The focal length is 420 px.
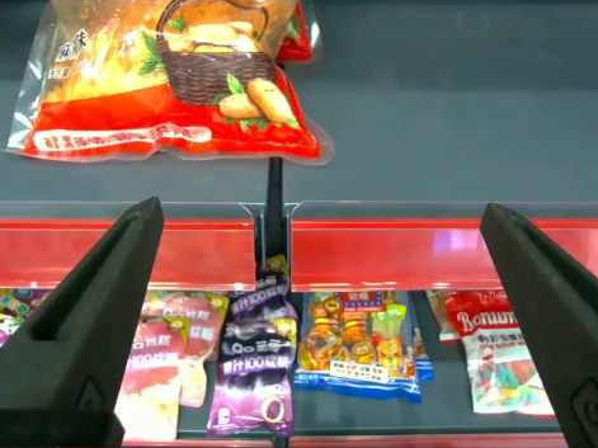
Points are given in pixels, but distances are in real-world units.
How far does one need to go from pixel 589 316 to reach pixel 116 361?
10.0 cm

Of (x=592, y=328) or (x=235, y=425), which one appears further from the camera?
(x=235, y=425)

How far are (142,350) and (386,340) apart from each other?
13.24 inches

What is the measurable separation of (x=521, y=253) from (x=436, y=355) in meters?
0.53

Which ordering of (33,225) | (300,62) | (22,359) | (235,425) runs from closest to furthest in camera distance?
(22,359)
(33,225)
(300,62)
(235,425)

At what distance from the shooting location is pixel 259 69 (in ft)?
0.78

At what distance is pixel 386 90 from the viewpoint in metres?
0.31

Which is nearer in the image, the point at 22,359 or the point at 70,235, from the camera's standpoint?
the point at 22,359

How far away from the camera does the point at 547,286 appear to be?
0.10 m

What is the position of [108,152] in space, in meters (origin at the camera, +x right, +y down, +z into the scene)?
(-0.118, -0.044, 0.254)

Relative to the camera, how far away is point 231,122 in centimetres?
24.7

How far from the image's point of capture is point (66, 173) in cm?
24.8

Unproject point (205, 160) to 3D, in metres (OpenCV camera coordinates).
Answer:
(-0.057, -0.038, 0.251)

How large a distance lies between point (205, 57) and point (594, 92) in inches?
11.37

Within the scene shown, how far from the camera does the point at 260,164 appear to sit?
0.25m

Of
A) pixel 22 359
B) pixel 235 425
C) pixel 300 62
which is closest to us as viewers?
pixel 22 359

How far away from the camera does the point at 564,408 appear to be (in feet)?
0.29

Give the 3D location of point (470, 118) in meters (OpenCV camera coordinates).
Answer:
(0.118, -0.072, 0.286)

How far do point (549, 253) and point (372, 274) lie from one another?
12.7cm

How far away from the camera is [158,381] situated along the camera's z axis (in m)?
0.54

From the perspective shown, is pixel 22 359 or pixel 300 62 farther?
pixel 300 62

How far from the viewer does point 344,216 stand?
0.721ft

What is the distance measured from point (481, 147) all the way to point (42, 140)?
0.28 m
